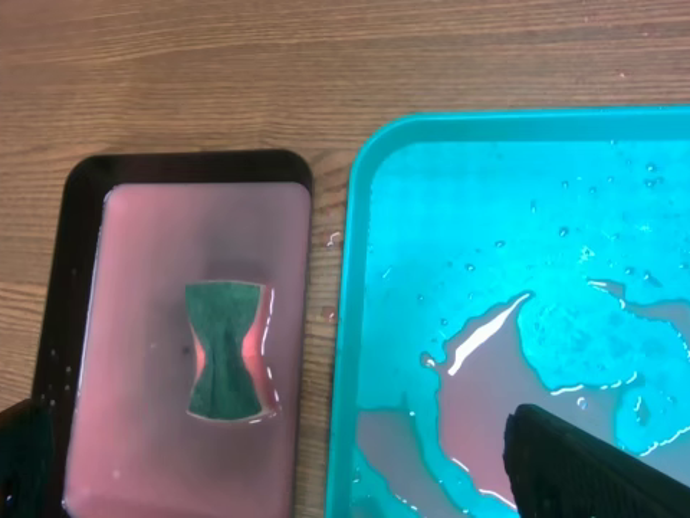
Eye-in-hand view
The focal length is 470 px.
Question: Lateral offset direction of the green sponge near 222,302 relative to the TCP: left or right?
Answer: The green sponge near 222,302 is positioned to the gripper's left.

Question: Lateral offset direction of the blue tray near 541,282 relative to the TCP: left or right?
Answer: The blue tray near 541,282 is positioned to the gripper's right.

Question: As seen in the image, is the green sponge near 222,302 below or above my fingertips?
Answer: The green sponge near 222,302 appears above the fingertips in the image.

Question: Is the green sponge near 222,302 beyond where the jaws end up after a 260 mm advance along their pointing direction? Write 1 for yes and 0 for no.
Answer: 0

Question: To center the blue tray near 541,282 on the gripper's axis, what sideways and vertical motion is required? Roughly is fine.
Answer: Aligning the claw with the blue tray near 541,282 in the end effector's frame takes 163 mm to the right and 67 mm down.

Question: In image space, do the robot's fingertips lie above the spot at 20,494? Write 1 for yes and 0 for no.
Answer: 1.

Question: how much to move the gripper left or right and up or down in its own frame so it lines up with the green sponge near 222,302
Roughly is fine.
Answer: The in-plane displacement from the gripper axis to the green sponge near 222,302 amounts to 37 mm to the left and 86 mm down.

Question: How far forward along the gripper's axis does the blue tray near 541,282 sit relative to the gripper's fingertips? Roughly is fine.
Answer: Counting only the direction the gripper points, the blue tray near 541,282 is ahead of the jaw tips by 182 mm.

